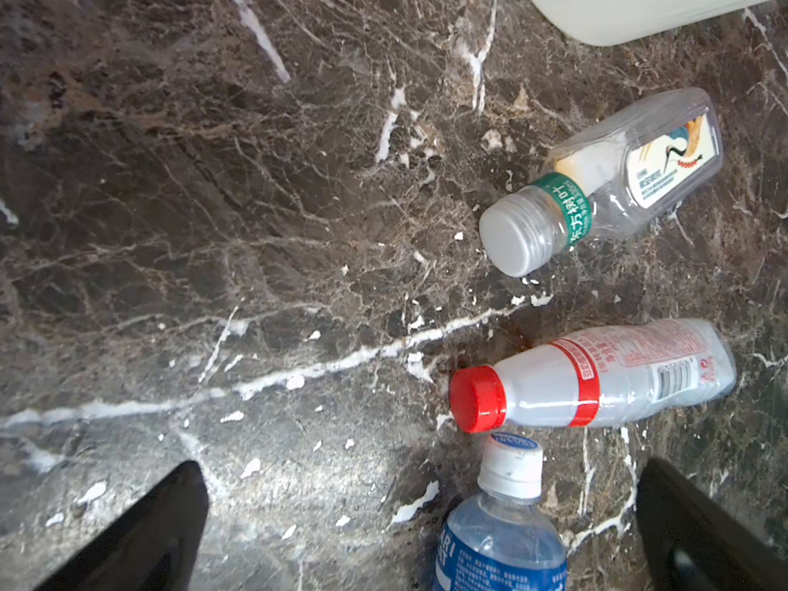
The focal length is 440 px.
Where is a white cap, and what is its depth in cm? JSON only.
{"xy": [510, 475], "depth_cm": 21.5}
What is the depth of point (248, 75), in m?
0.185
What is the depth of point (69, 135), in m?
0.152
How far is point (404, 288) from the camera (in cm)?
22.8
